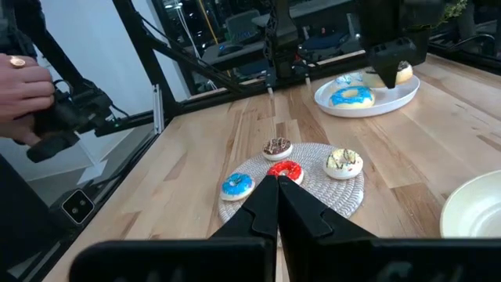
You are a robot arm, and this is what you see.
In the photo, do the fingertips sit to the right or to the left of the white plate at (394, 98)? -> left
Does the blue donut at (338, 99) lie to the right of the claw here? (Y/N) -> Y
If the camera-carrying gripper advances 0.8 m, do the fingertips travel past the point even with the blue donut? (Y/N) -> Y
Along the gripper's pointing axis, does a displacement of 0.24 m bring the fingertips beyond the plane level with the white plate at (394, 98)? (Y/N) -> N
